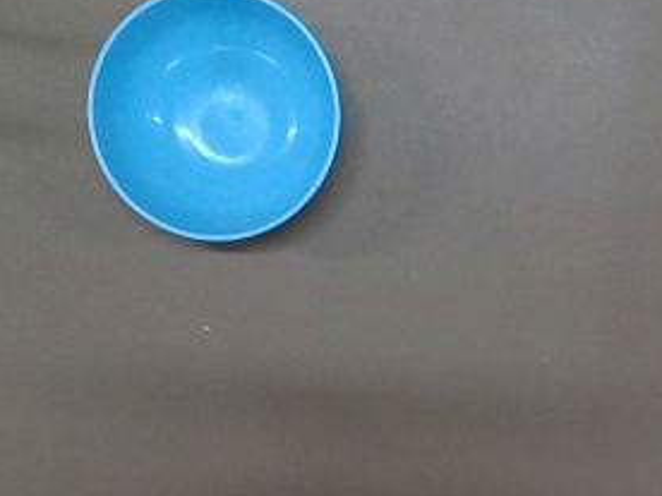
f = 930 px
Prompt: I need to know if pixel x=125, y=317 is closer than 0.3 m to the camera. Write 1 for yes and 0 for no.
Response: 0

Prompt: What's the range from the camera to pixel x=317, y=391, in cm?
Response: 56.7

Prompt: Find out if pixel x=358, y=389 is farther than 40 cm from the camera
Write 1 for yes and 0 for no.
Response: 1

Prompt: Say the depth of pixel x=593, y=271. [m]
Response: 0.548

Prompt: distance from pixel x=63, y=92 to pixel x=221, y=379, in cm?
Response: 19.3

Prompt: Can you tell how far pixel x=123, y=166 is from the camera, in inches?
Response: 20.9

